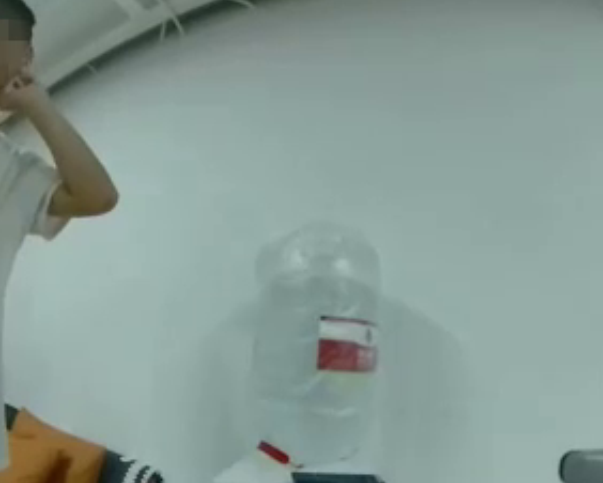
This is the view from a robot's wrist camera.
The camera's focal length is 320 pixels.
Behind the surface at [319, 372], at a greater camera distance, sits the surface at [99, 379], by 460 mm.
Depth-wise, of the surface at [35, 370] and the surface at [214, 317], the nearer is the surface at [214, 317].
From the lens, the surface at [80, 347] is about 1079 mm away.
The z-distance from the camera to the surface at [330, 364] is 542 mm.
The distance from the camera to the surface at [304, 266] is 607 mm.
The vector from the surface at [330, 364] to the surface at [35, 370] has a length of 1427 mm.
